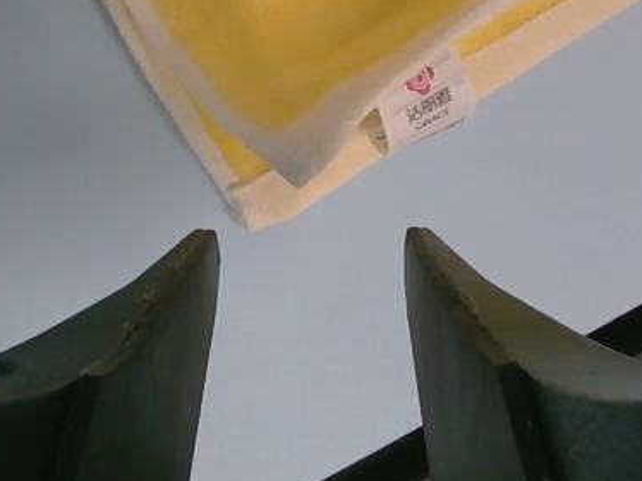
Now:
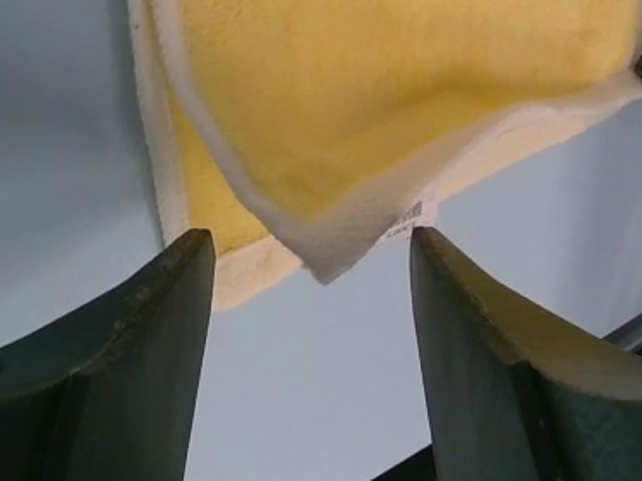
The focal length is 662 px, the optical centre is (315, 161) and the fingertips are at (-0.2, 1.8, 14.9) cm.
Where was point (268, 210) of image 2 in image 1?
[248, 131]
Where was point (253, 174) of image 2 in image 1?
[232, 102]
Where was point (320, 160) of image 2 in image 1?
[308, 73]
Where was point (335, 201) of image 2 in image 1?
[308, 109]
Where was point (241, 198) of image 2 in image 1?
[225, 126]
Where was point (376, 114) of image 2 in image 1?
[381, 11]
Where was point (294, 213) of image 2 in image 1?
[269, 128]
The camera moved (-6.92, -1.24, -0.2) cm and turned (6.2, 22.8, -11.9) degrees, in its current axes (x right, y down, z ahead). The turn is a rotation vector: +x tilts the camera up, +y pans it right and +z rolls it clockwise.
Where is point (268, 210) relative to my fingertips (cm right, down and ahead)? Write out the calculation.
In image 1: (248, 131)
Lens distortion: small
Corrected for the turn = (248, 131) rotated by (-6.2, -22.8, 11.9) degrees = (-42, 159)
Disparity in x = -42 - 268 = -310 px
Pixels from centre = -42 - 315 = -357 px
Depth = (focal length * move right - pixels from centre * move ahead) / disparity = (662 * (-6.92) - (-357) * (-0.2)) / (-310) = (-4581.04 - 71.4) / (-310) = -4652.44 / (-310) = 15.0 cm
Right of the camera = (x - centre x) * depth / focal length = (268 - 315) * 15.0 / 662 = -1.1 cm
Down from the camera = (y - centre y) * depth / focal length = (210 - 161) * 15.0 / 662 = 1.1 cm
From the fingertips = (right, down, depth) - fingertips = (-1.1, 1.1, 15.0) - (-0.2, 1.8, 14.9) = (-0.9, -0.7, 0.1) cm
Between the fingers? maybe
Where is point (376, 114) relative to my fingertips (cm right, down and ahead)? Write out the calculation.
In image 1: (381, 11)
Lens distortion: small
Corrected for the turn = (381, 11) rotated by (-6.2, -22.8, 11.9) degrees = (137, 71)
Disparity in x = 137 - 376 = -239 px
Pixels from centre = 137 - 315 = -178 px
Depth = (focal length * move right - pixels from centre * move ahead) / disparity = (662 * (-6.92) - (-178) * (-0.2)) / (-239) = (-4581.04 - 35.6) / (-239) = -4616.64 / (-239) = 19.3 cm
Right of the camera = (x - centre x) * depth / focal length = (376 - 315) * 19.3 / 662 = 1.8 cm
Down from the camera = (y - centre y) * depth / focal length = (114 - 161) * 19.3 / 662 = -1.4 cm
From the fingertips = (right, down, depth) - fingertips = (1.8, -1.4, 19.3) - (-0.2, 1.8, 14.9) = (2.0, -3.2, 4.4) cm
Between the fingers? no
